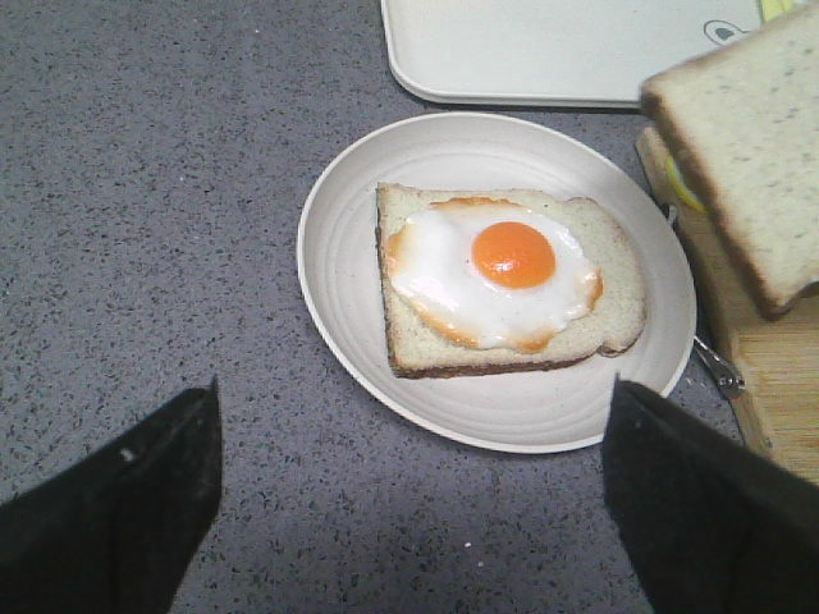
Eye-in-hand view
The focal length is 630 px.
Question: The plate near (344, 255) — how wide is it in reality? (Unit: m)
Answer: About 0.196 metres, judging by the image.

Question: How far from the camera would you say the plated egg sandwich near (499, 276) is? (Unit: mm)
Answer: The camera is 303 millimetres from the plated egg sandwich near (499, 276).

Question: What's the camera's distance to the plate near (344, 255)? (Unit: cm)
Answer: I'd estimate 32.3 centimetres.

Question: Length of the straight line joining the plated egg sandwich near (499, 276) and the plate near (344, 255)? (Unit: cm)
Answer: Roughly 8.0 centimetres in a straight line.

